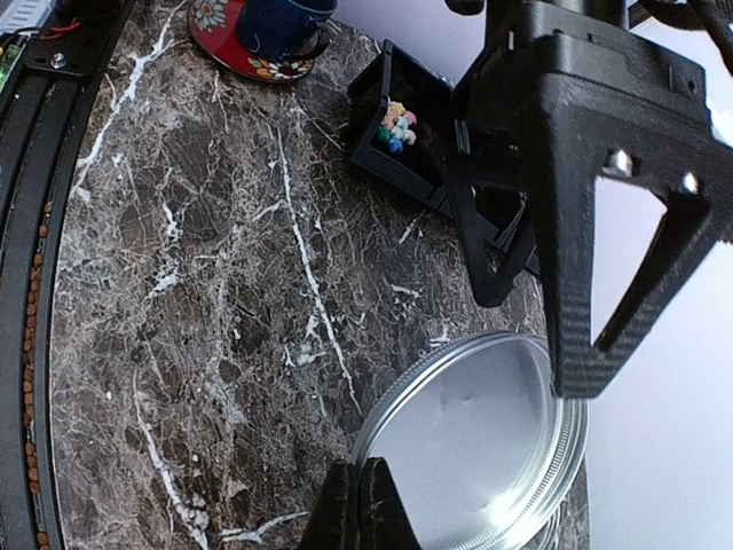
distance from camera to the surface at (x=475, y=171) (centimetres) = 17
depth order the surface at (x=123, y=215) vs the surface at (x=202, y=114) - farther = surface at (x=202, y=114)
direct distance the surface at (x=475, y=171)–the surface at (x=42, y=187) (centimetres) = 29
line length the surface at (x=181, y=297) to the surface at (x=123, y=215) (centimetres) = 8
